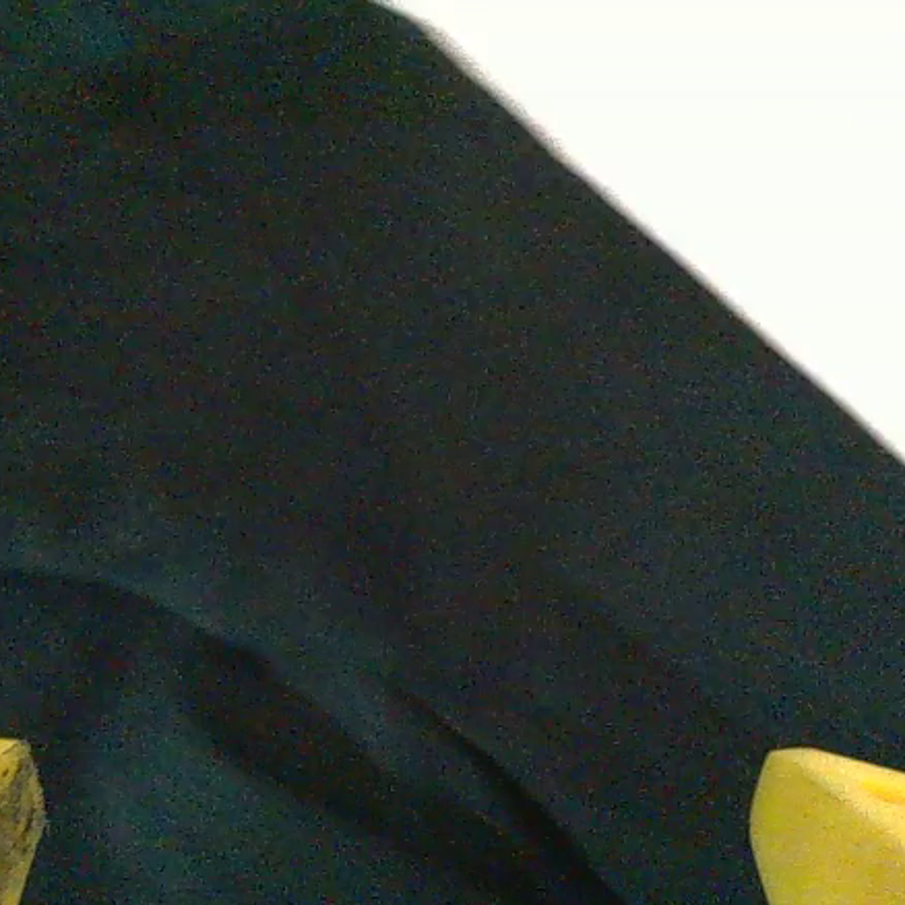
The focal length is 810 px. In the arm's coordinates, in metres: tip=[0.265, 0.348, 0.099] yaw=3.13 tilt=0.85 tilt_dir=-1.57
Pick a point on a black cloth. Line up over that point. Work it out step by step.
Black cloth: pixel (226, 432)
Spot straight below the gripper: (400, 803)
Gap right in the picture ≈ -0.042 m
Gap up in the picture ≈ 0.083 m
Picture right, in the arm's axes = (cos(yaw), sin(yaw)) = (cos(3.13), sin(3.13)) = (-1.000, 0.012)
Picture up, in the arm's axes = (-sin(yaw), cos(yaw)) = (-0.012, -1.000)
Move = gap right * picture right + gap up * picture up = -0.042 * (-1.000, 0.012) + 0.083 * (-0.012, -1.000) = (0.041, -0.084) m
Goal = tip + move = (0.265, 0.348) + (0.041, -0.084) = (0.306, 0.264) m
Distance to move = sqrt(0.041^2 + (-0.084)^2) = 0.093 m
Lined up already (within 0.02 m)? 0.093 >= 0.02, so no
